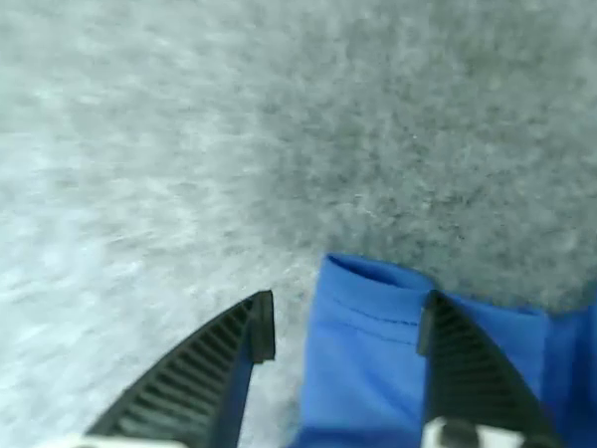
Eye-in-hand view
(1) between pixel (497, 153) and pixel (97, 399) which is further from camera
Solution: Pixel (97, 399)
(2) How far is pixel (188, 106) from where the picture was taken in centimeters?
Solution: ~13.6 cm
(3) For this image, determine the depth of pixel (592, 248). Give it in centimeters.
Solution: ~13.6 cm
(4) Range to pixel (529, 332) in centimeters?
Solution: ~13.1 cm
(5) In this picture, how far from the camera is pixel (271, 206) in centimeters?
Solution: ~14.1 cm
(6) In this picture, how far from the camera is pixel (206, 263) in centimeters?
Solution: ~14.7 cm
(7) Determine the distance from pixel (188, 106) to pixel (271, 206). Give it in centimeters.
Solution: ~3.9 cm
